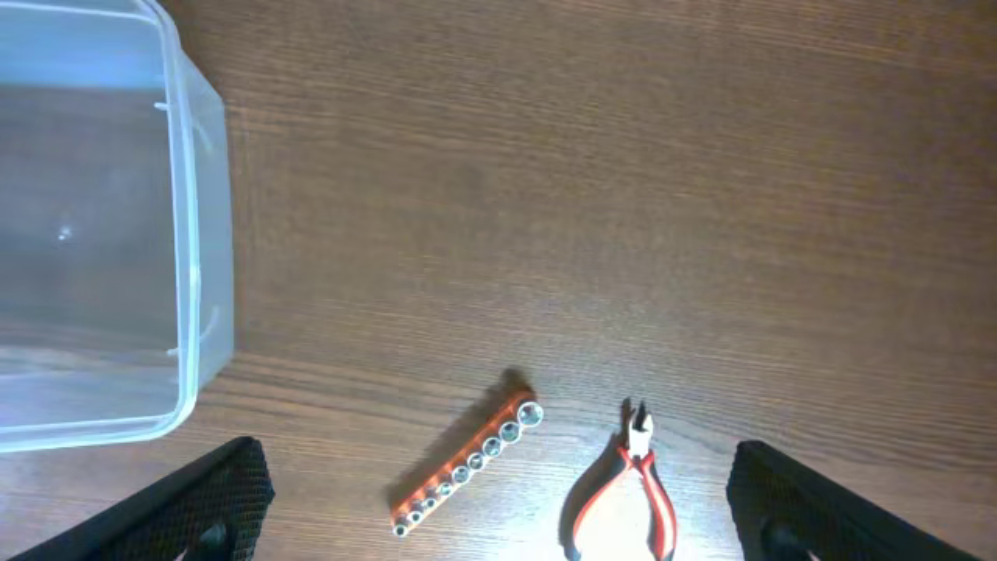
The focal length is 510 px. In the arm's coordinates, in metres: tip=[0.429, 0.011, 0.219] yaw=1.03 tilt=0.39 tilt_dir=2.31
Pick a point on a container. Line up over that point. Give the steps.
Container: pixel (116, 212)
Where the gripper would land: (454, 314)
Gap right in the image ≈ -0.200 m
Gap up in the image ≈ 0.062 m
Image right, in the arm's axes = (cos(yaw), sin(yaw)) = (cos(1.03), sin(1.03)) = (0.515, 0.857)
Image up, in the arm's axes = (-sin(yaw), cos(yaw)) = (-0.857, 0.515)
Move = gap right · image right + gap up · image up = -0.200 · (0.515, 0.857) + 0.062 · (-0.857, 0.515) = (-0.156, -0.139) m
New position = tip + move = (0.429, 0.011) + (-0.156, -0.139) = (0.273, -0.128) m
Distance to move = √((-0.156)² + (-0.139)²) = 0.209 m
Lined up to begin with (within 0.02 m)? 0.209 ≥ 0.02, so no
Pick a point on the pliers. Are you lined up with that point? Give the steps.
Pliers: pixel (634, 454)
Where the gripper would land: (454, 314)
Gap right in the image ≈ 0.118 m
Gap up in the image ≈ -0.094 m
Image right, in the arm's axes = (cos(yaw), sin(yaw)) = (cos(1.03), sin(1.03)) = (0.515, 0.857)
Image up, in the arm's axes = (-sin(yaw), cos(yaw)) = (-0.857, 0.515)
Move = gap right · image right + gap up · image up = 0.118 · (0.515, 0.857) + (-0.094) · (-0.857, 0.515) = (0.141, 0.053) m
New position = tip + move = (0.429, 0.011) + (0.141, 0.053) = (0.570, 0.064) m
Distance to move = √(0.141² + 0.053²) = 0.151 m
Lined up (within 0.02 m)? 0.151 ≥ 0.02, so no
